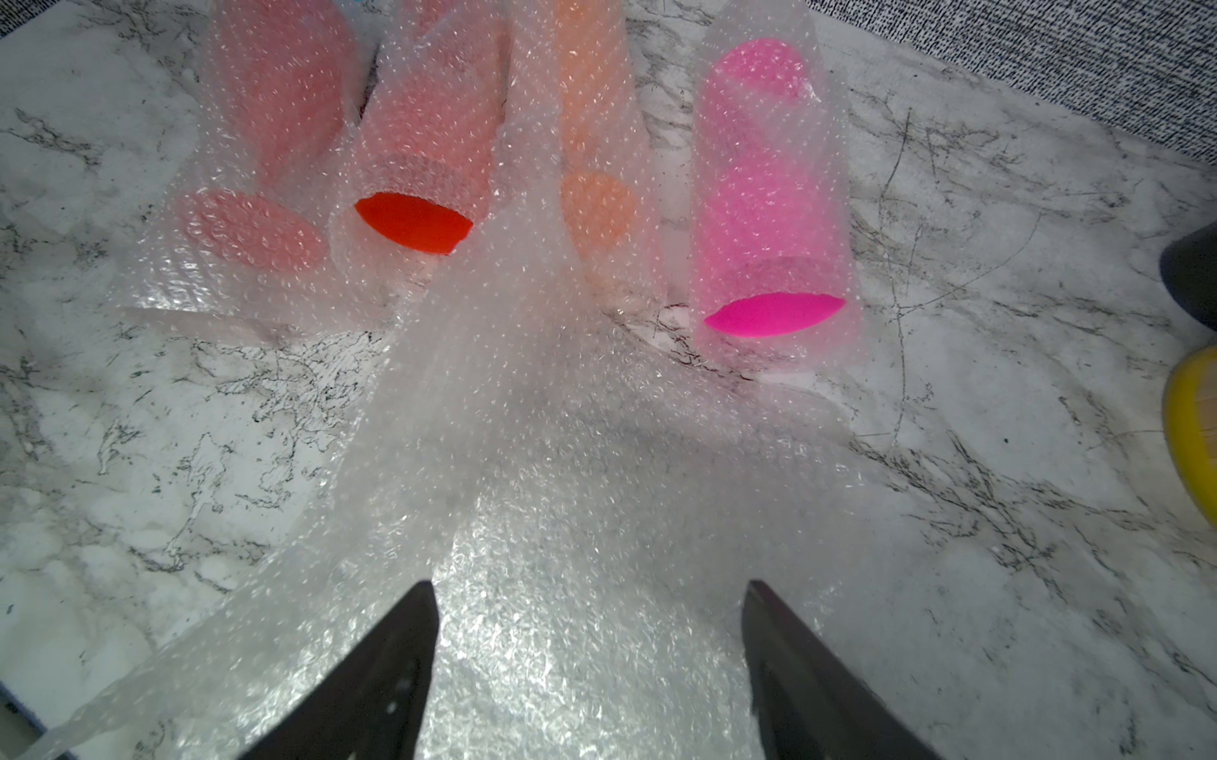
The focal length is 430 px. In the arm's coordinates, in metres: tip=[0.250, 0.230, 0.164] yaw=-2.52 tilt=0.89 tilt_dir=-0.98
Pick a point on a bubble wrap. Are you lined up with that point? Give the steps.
Bubble wrap: at (771, 278)
Where the gripper would land if lowered vertically: (584, 589)
Gap right in the image: about 0.096 m
Gap up in the image: about 0.142 m
Image right, in the arm's axes = (cos(yaw), sin(yaw)) = (cos(-2.52), sin(-2.52)) = (-0.813, -0.582)
Image up, in the arm's axes = (-sin(yaw), cos(yaw)) = (0.582, -0.813)
Move = gap right * image right + gap up * image up = 0.096 * (-0.813, -0.582) + 0.142 * (0.582, -0.813) = (0.005, -0.171) m
Target = tip + move = (0.250, 0.230) + (0.005, -0.171) = (0.255, 0.059) m
Distance to move = sqrt(0.005^2 + (-0.171)^2) = 0.171 m
Lined up (within 0.02 m)? 0.171 >= 0.02, so no
